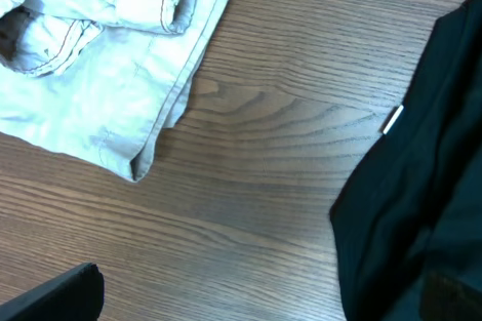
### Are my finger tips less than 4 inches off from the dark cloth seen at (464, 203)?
No

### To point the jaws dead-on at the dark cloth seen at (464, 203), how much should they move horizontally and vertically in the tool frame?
6.5 inches right and 3.0 inches down

